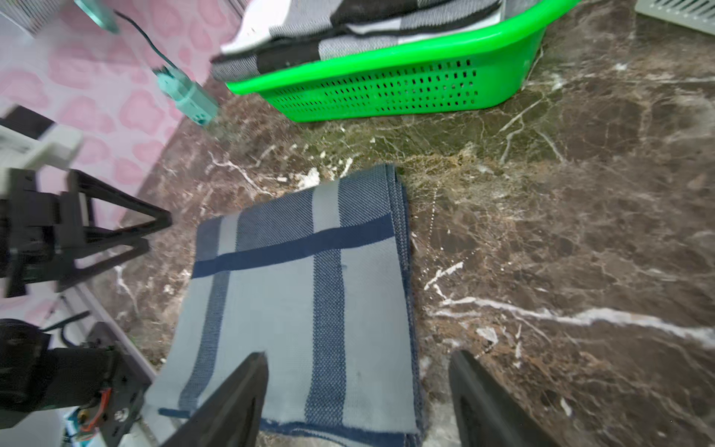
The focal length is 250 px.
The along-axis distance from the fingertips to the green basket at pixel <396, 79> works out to 0.205 m.
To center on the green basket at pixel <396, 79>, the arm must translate right.
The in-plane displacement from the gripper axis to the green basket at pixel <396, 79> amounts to 0.037 m right and 0.096 m up.
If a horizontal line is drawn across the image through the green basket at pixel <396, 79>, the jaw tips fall below it.
